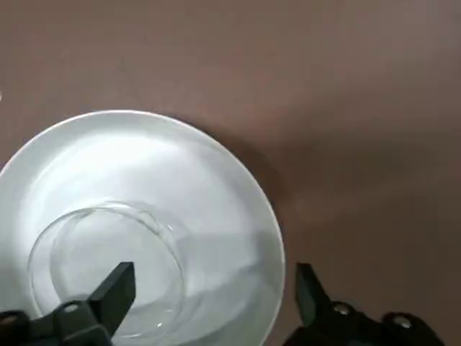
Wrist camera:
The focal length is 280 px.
how much to nudge the hand left or right for the wide white plate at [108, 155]
65 mm left
What's the z-distance of the wide white plate from the camera?
165 mm
